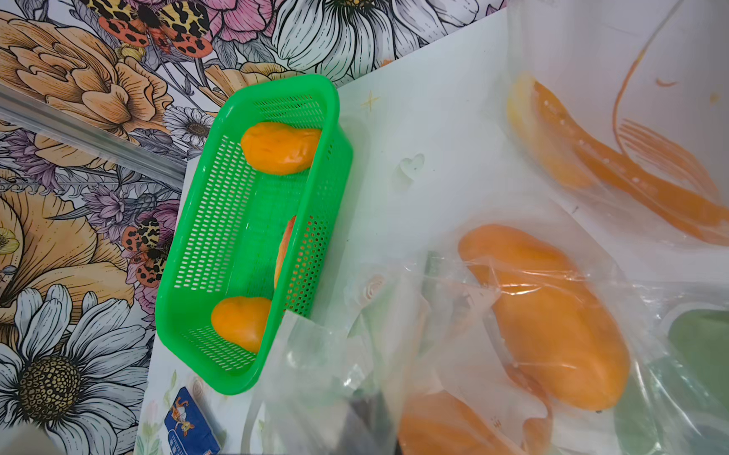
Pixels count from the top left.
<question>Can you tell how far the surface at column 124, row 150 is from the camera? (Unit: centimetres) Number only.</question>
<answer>61.3</answer>
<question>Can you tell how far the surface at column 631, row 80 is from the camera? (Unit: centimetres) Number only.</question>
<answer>14.1</answer>
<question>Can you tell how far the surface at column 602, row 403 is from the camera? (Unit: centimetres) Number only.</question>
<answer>19.2</answer>
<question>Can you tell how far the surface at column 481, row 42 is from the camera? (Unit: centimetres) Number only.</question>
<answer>35.9</answer>
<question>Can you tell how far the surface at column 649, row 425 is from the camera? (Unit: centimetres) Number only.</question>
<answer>20.1</answer>
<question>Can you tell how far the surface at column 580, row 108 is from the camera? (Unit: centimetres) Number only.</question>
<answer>17.3</answer>
